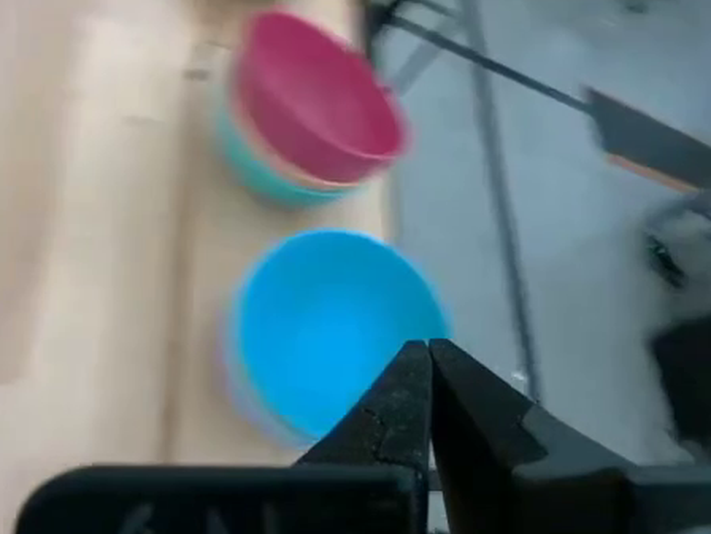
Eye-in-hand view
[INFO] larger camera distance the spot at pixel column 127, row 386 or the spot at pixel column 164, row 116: the spot at pixel column 164, row 116
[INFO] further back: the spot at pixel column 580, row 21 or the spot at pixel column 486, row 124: the spot at pixel column 580, row 21
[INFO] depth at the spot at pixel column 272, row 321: 37 centimeters
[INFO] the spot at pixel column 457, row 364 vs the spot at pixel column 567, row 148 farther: the spot at pixel column 567, row 148
